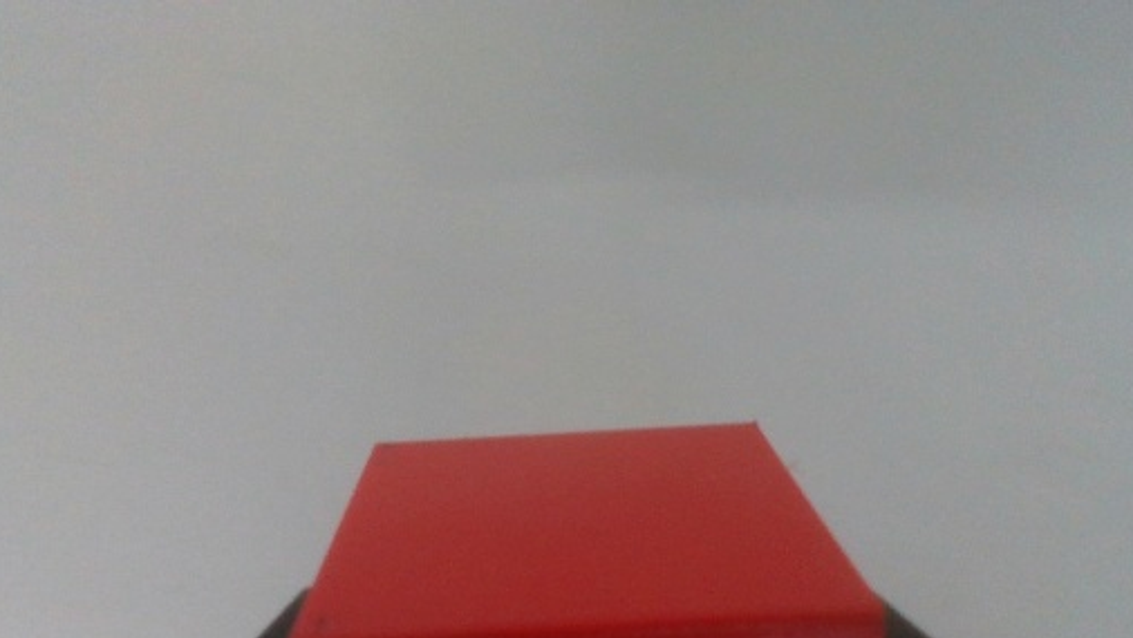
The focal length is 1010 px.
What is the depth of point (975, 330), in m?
0.218
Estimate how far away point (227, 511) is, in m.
0.221
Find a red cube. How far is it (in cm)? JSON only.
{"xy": [587, 636], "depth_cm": 8.6}
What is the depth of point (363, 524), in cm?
11.3
